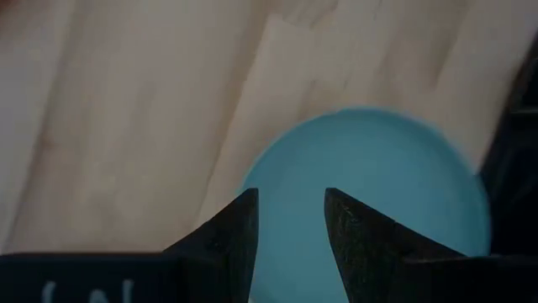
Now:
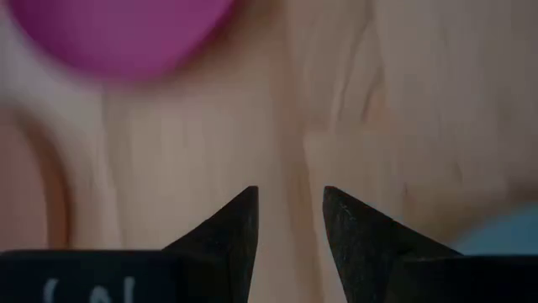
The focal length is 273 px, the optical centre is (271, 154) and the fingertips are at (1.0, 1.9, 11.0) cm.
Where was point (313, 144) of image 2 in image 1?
[274, 29]
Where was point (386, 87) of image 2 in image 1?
[337, 11]
